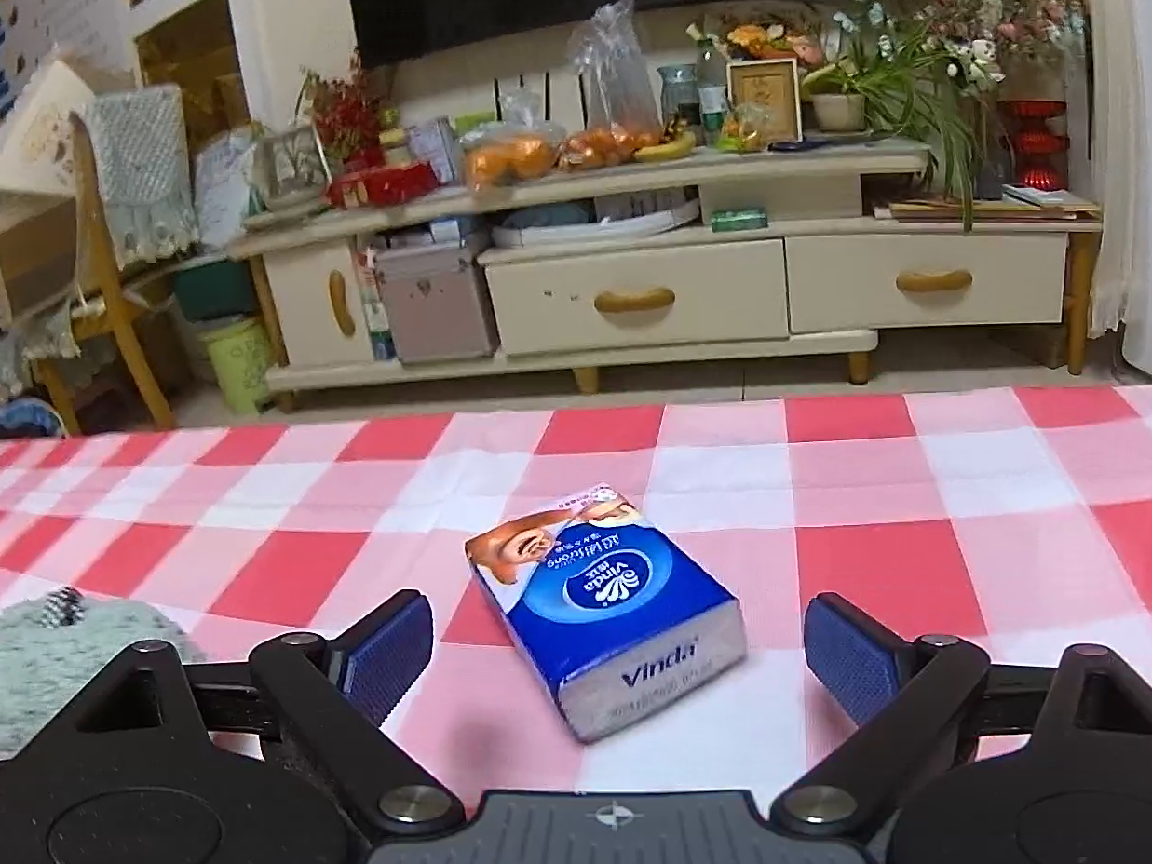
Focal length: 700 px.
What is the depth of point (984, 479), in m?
0.226
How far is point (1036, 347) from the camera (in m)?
1.146
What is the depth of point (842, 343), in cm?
114.1
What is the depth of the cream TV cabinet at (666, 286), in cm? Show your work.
True size ≈ 34.0 cm
Edges: (661, 164), (670, 360)
Size in the image = sqrt((670 - 661)^2 + (360 - 164)^2) = 196 px
Distance = focal length * true size / size in the image = 700 * 34.0 / 196 = 121.4 cm
